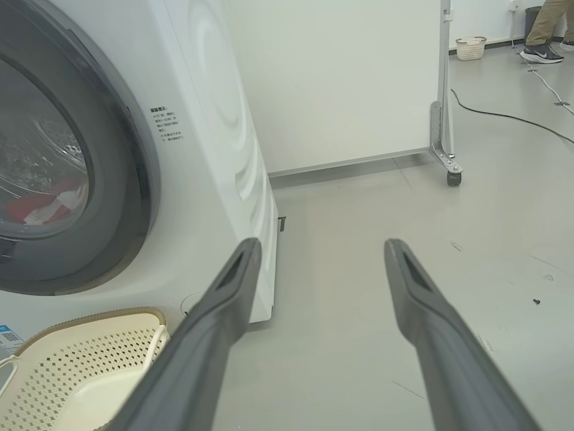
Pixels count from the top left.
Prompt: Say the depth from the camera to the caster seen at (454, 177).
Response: Approximately 1018 mm

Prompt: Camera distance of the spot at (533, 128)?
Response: Approximately 1311 mm

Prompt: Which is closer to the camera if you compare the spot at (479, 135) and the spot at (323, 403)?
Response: The spot at (323, 403)

